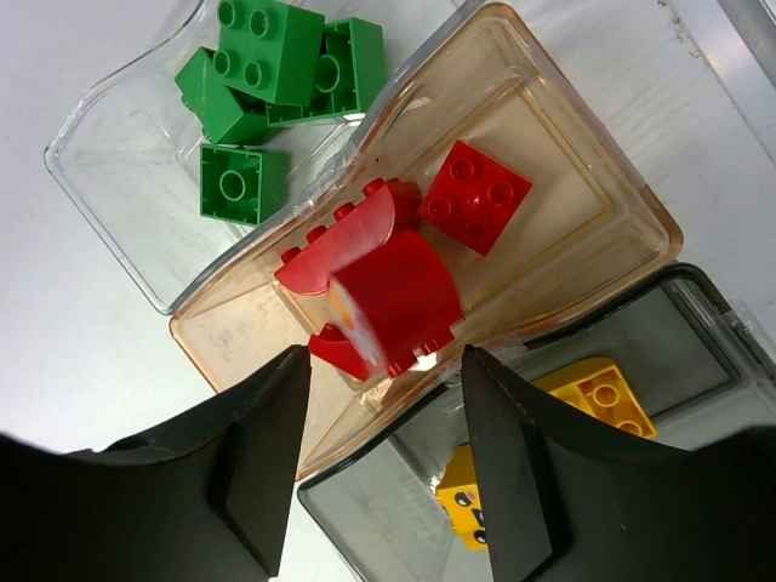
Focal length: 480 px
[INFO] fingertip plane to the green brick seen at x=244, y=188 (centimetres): 8.3
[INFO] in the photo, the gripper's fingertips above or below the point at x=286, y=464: above
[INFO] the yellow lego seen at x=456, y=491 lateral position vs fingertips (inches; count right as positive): +1.2
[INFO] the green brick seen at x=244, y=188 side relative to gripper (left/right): left
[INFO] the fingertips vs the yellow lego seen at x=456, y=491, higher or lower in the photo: higher
